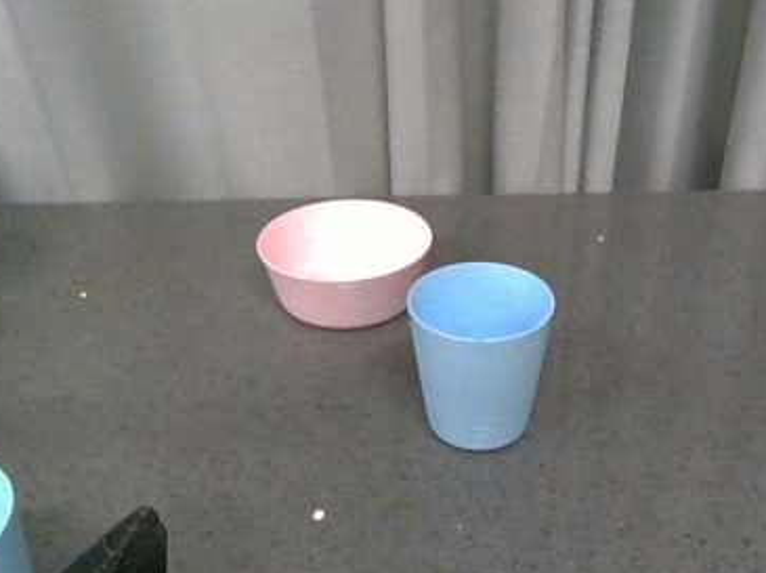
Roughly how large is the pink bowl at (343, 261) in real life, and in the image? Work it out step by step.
Physical span ≈ 11.2 cm
Edges: (263, 264), (424, 264)
Span in pixels = 424 - 263 = 161 px
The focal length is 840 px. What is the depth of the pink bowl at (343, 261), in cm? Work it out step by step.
Distance from the camera = focal length * physical span / span in pixels = 840 * 11.2 / 161 = 58.4 cm
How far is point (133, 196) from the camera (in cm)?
74.3
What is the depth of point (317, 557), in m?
0.39
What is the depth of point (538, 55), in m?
0.65
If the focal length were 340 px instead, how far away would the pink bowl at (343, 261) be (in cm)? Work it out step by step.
Distance from the camera = focal length * physical span / span in pixels = 340 * 11.2 / 161 = 23.7 cm
